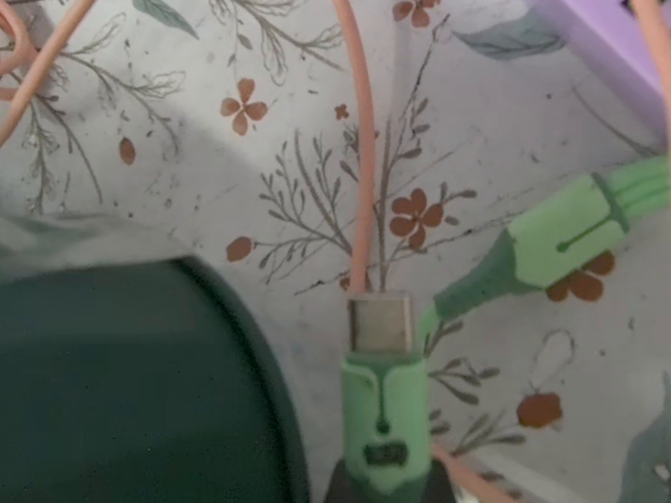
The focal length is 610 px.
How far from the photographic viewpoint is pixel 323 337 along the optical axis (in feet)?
0.502

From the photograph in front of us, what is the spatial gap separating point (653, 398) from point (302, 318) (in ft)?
0.263

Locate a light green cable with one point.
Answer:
(378, 371)

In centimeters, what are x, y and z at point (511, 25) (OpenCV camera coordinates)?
(4.1, -4.9, 13.1)

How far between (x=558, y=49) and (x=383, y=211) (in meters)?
0.054

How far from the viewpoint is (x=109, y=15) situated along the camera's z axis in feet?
0.623

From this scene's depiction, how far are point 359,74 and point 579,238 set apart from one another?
0.066 meters

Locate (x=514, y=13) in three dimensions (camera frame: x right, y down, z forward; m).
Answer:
(0.042, -0.052, 0.131)

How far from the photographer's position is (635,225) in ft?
0.392

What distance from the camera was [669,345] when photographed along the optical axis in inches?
4.61

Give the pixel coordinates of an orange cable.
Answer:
(358, 93)

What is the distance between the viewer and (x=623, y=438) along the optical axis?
4.78 inches

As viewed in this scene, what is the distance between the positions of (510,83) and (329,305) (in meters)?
0.066

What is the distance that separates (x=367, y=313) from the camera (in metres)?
0.085

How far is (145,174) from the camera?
0.593 feet

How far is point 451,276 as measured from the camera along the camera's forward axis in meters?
0.138
